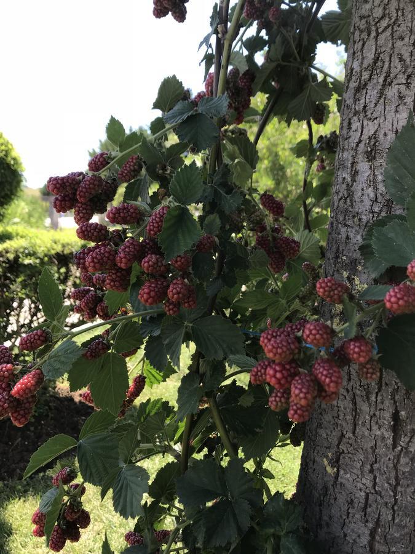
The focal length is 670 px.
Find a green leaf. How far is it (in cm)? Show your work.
Pixel: (110, 383)
Endpoints: (106, 409), (115, 353)
Span in pixels = √((115 − 106)² + (409 − 353)²) = 57 px
Physical span ≈ 4.8 cm
Distance from the camera = focal length × physical span ÷ span in pixels = 670 × 4.8 ÷ 57 = 56.4 cm
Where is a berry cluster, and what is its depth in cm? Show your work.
Pixel: (66, 513)
Endpoints: (55, 551), (74, 469)
Span in pixels = √((74 − 55)² + (551 − 469)²) = 84 px
Physical span ≈ 7.3 cm
Distance from the camera = focal length × physical span ÷ span in pixels = 670 × 7.3 ÷ 84 = 58.2 cm
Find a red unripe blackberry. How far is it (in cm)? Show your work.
Pixel: (279, 345)
Endpoints: (260, 337), (296, 352)
Span in pixels = √((296 − 260)² + (352 − 337)²) = 39 px
Physical span ≈ 2.4 cm
Distance from the camera = focal length × physical span ÷ span in pixels = 670 × 2.4 ÷ 39 = 41.2 cm
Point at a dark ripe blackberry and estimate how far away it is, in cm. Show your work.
Pixel: (124, 214)
Endpoints: (106, 216), (142, 213)
Span in pixels = √((142 − 106)² + (216 − 213)²) = 36 px
Physical span ≈ 2.7 cm
Distance from the camera = focal length × physical span ÷ span in pixels = 670 × 2.7 ÷ 36 = 50.3 cm
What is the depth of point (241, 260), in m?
0.560
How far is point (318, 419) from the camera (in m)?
0.550
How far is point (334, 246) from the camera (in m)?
0.547
